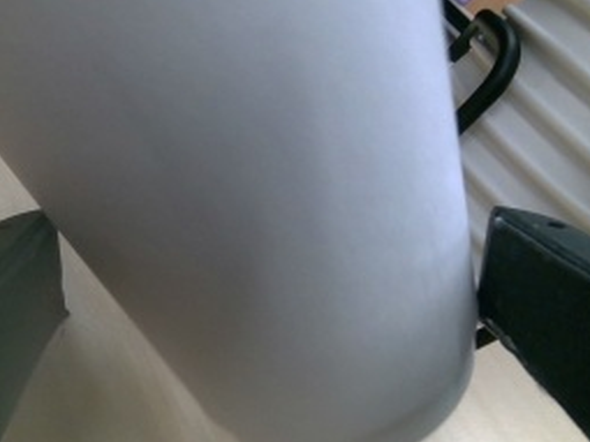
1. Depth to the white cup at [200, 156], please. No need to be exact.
Approximately 6 cm
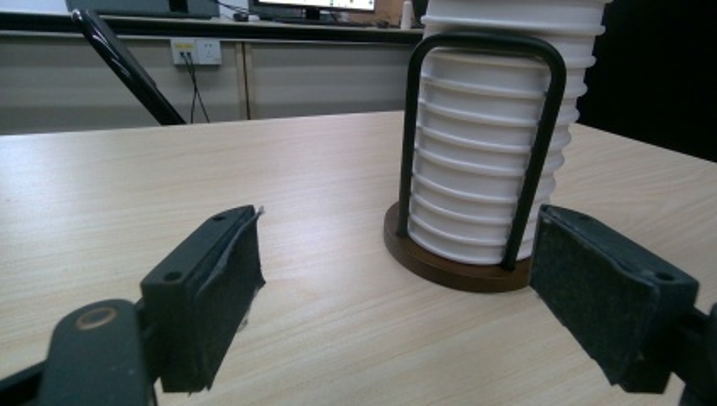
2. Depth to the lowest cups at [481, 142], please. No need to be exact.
Approximately 18 cm
